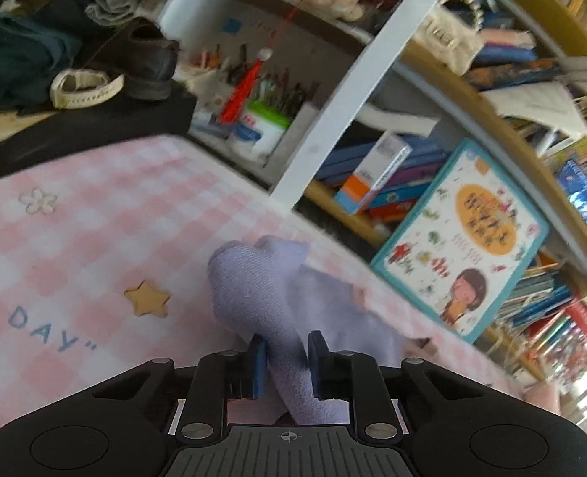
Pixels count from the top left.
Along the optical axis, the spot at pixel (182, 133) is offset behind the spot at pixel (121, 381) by 43.1 centimeters.
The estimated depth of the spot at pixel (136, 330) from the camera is 18.2 centimeters.
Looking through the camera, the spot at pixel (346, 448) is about 5.2 centimeters away.
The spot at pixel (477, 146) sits 45.6 centimeters from the camera.
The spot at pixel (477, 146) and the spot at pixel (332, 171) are 26.5 centimeters apart.
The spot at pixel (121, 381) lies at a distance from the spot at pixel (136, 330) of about 12.4 centimeters.
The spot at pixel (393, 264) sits 47.3 centimeters from the camera.
